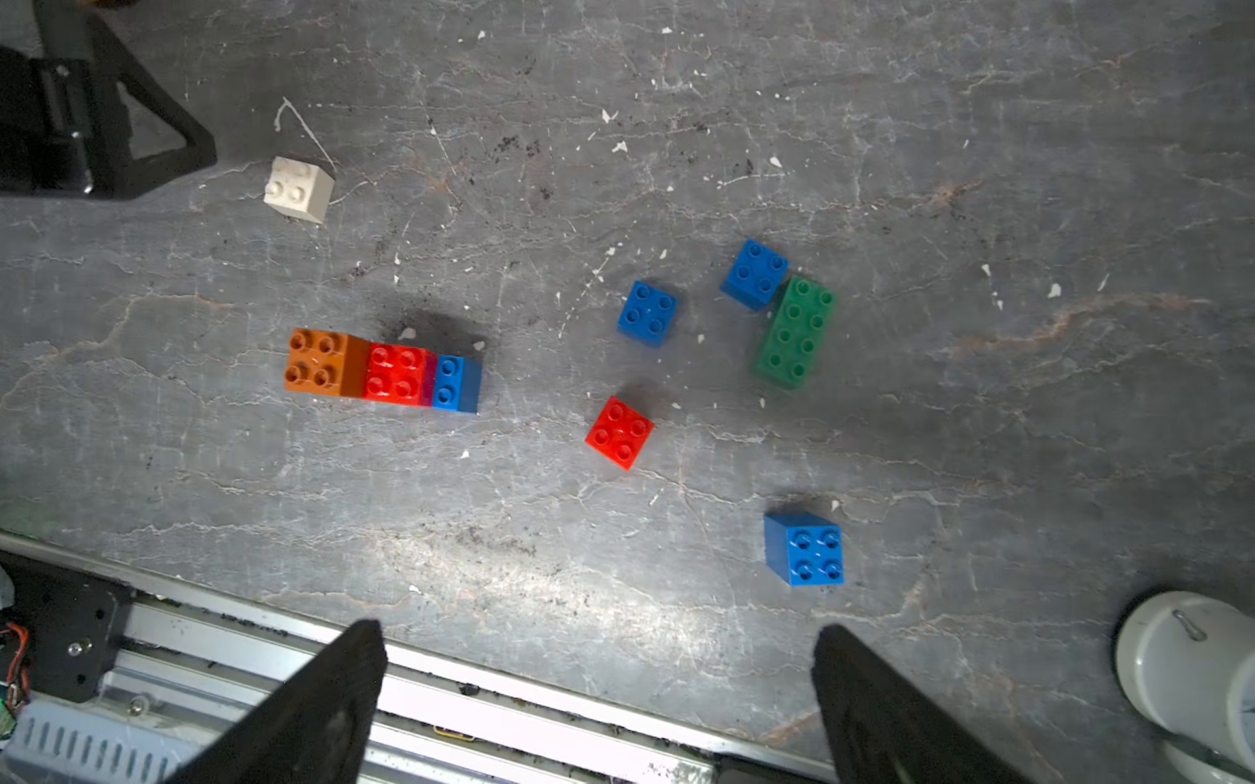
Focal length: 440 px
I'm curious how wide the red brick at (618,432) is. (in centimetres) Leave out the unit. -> 3.1
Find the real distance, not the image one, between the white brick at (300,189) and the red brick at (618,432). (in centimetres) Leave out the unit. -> 26.6
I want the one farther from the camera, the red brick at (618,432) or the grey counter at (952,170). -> grey counter
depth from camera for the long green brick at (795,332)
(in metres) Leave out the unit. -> 0.287
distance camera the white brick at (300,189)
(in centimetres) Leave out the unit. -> 30.1
